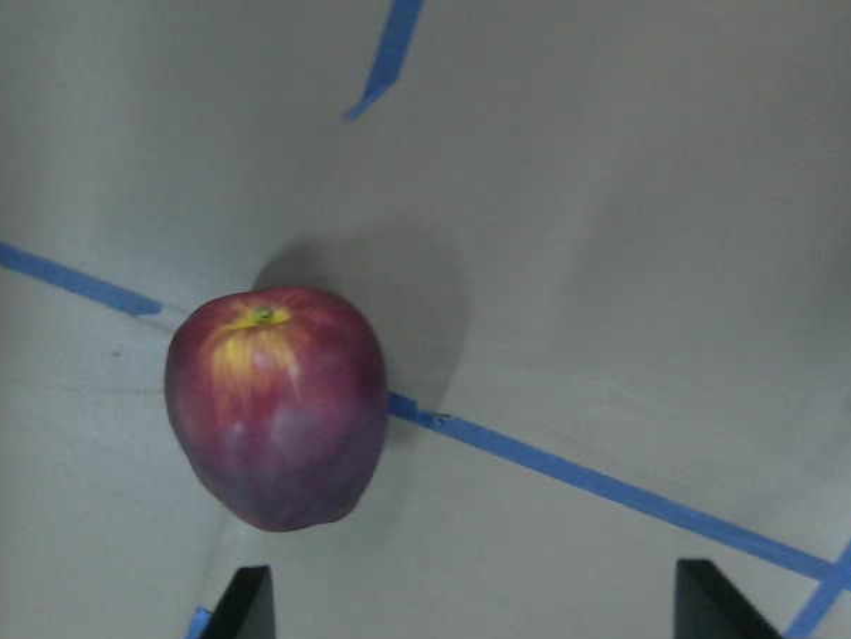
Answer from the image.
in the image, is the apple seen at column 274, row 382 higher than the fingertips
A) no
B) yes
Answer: B) yes
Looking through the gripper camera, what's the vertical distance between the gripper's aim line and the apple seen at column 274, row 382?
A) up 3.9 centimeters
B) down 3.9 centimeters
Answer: A) up 3.9 centimeters
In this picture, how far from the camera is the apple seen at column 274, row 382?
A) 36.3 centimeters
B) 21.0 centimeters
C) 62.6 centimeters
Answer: B) 21.0 centimeters
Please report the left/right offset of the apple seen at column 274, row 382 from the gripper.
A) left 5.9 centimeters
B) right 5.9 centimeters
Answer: A) left 5.9 centimeters
